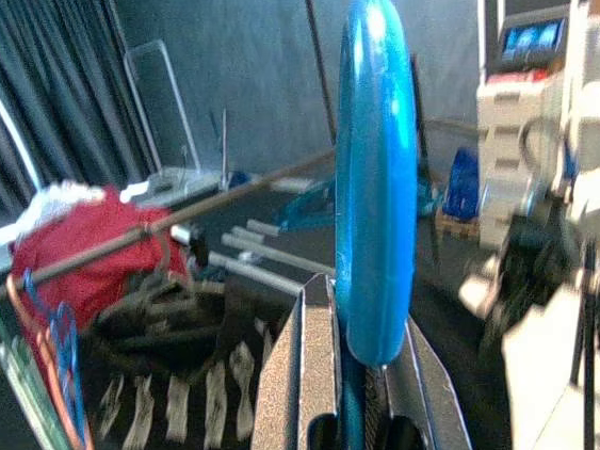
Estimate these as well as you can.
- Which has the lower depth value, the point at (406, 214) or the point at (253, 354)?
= point at (406, 214)
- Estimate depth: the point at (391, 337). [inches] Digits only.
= 2.7
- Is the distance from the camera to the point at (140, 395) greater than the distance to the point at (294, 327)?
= Yes.
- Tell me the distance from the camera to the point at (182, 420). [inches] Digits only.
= 24.9
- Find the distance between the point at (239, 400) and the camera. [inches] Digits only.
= 24.8
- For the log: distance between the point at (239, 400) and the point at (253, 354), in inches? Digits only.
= 3.0
